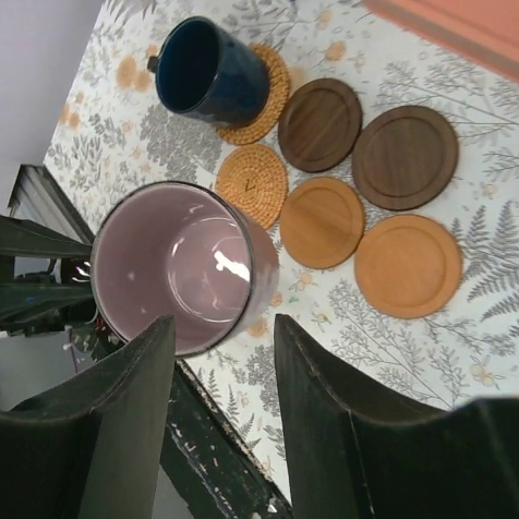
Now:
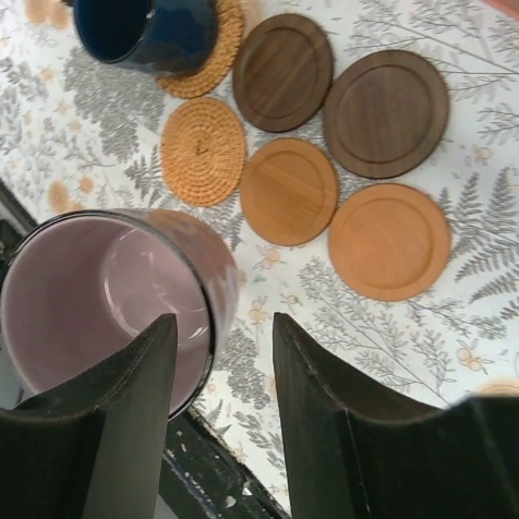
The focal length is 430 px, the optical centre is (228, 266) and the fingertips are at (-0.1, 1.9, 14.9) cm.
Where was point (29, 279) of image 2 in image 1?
[108, 259]
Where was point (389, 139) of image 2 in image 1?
[408, 177]
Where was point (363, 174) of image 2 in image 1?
[386, 207]
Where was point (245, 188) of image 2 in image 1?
[285, 219]
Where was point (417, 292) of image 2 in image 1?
[432, 311]
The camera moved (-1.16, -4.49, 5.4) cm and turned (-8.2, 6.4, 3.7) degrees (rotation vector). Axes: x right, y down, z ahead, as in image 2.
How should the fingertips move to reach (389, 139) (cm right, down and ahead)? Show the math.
Match in image 1: (408, 177)
Lens distortion: small
Without the rotation = (408, 177) rotated by (8.2, -6.4, -3.7) degrees = (352, 105)
Parallax in x = 352 - 389 = -37 px
Pixels from centre = 352 - 228 = 124 px
Depth = (focal length * move right - pixels from centre * move ahead) / parallax = (430 * (-1.16) - 124 * 5.4) / (-37) = (-498.8 - 669.6) / (-37) = -1168.4 / (-37) = 31.6 cm
Right of the camera ~ 12.0 cm
Down from the camera ~ -9.4 cm
Offset = (right, down, depth) - fingertips = (12.0, -9.4, 31.6) - (-0.1, 1.9, 14.9) = (12.1, -11.3, 16.7) cm
Between the fingers? no
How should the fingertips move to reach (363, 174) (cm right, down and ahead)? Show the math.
Match in image 1: (386, 207)
Lens distortion: small
Without the rotation = (386, 207) rotated by (8.2, -6.4, -3.7) degrees = (331, 137)
Parallax in y = 137 - 174 = -37 px
Pixels from centre = 137 - 266 = -129 px
Depth = (focal length * move down - pixels from centre * move ahead) / parallax = (430 * (-4.49) - (-129) * 5.4) / (-37) = (-1930.7 - (-696.6)) / (-37) = -1234.1 / (-37) = 33.4 cm
Right of the camera = (x - centre x) * depth / focal length = (363 - 228) * 33.4 / 430 = 10.5 cm
Down from the camera = (y - centre y) * depth / focal length = (174 - 266) * 33.4 / 430 = -7.1 cm
Offset = (right, down, depth) - fingertips = (10.5, -7.1, 33.4) - (-0.1, 1.9, 14.9) = (10.6, -9.0, 18.5) cm
Between the fingers? no
